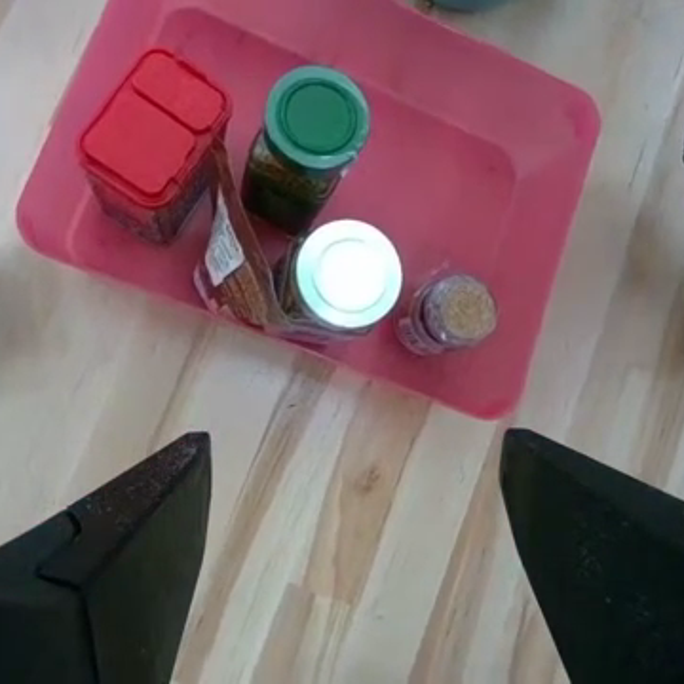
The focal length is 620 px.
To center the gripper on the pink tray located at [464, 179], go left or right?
right
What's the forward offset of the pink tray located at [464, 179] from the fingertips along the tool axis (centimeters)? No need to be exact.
30 cm
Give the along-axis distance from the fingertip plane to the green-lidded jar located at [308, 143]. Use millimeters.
168 mm
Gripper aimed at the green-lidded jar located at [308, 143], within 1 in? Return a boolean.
false
